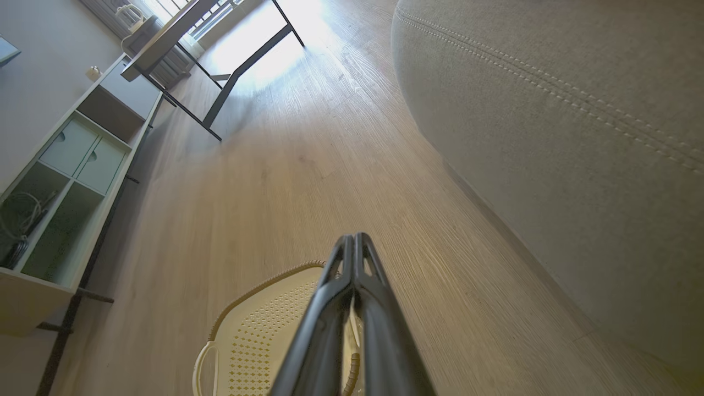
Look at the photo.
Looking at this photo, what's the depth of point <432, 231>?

~54.5 cm

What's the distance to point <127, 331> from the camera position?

~94.5 cm

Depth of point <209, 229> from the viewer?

~99.8 cm

